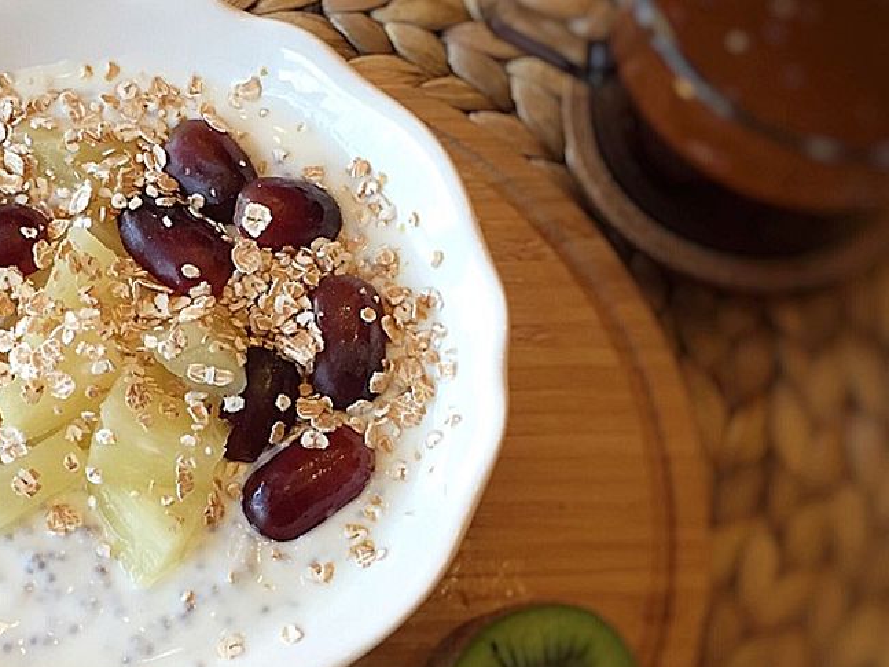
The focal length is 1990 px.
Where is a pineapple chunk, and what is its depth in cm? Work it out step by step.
Location: (153, 475)
Endpoints: (147, 585), (155, 370)
Apparent size = √((155 − 147)² + (585 − 370)²) = 215 px
True size ≈ 4.0 cm
Distance from the camera = focal length × true size / apparent size = 1990 × 4.0 / 215 = 37.0 cm
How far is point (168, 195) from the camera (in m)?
0.385
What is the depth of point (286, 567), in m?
0.379
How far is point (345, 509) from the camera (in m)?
0.381
